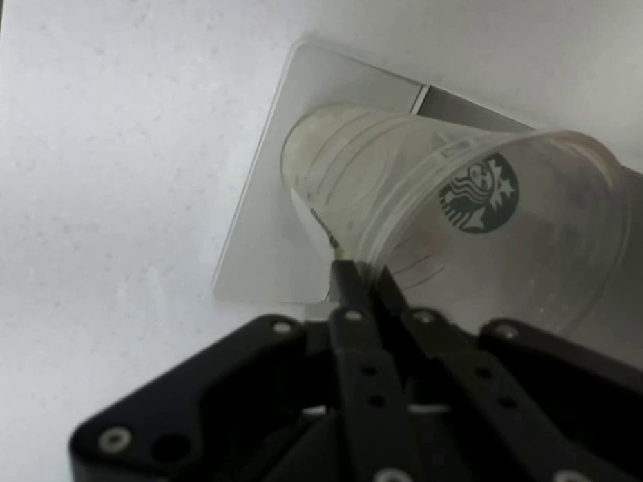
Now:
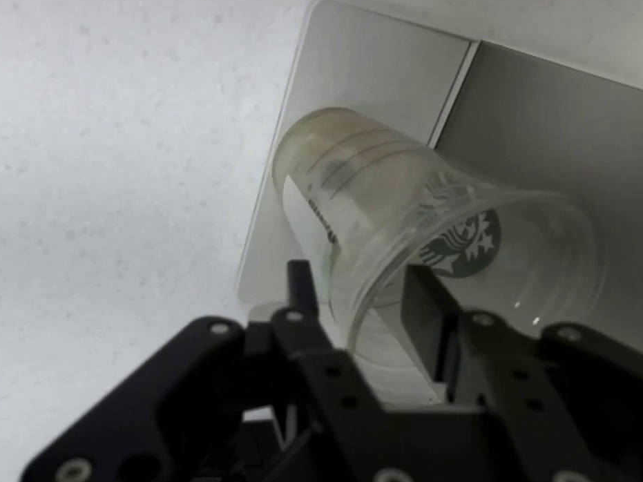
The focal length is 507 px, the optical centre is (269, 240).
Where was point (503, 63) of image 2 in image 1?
[448, 104]
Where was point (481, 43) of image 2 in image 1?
[430, 88]
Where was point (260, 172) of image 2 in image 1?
[240, 183]
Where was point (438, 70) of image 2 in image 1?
[395, 107]
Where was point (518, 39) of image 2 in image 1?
[461, 86]
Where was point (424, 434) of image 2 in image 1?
on the gripper
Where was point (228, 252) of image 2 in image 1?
[207, 253]
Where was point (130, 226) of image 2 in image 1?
[121, 225]
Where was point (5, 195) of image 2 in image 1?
[12, 189]
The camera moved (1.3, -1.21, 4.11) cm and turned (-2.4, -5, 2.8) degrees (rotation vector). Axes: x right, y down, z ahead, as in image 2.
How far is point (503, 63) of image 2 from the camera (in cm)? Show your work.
Match in image 1: (448, 104)
Lens distortion: small
Without the rotation = (448, 104) rotated by (2.4, 5, -2.8) degrees = (494, 65)
Parallax in x = 494 - 503 = -9 px, too small to triangulate
Depth by eye ~ 28.1 cm
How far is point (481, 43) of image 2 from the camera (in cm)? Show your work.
Match in image 1: (430, 88)
Lens distortion: small
Without the rotation = (430, 88) rotated by (2.4, 5, -2.8) degrees = (474, 50)
Parallax in x = 474 - 481 = -7 px, too small to triangulate
Depth by eye ~ 28.7 cm
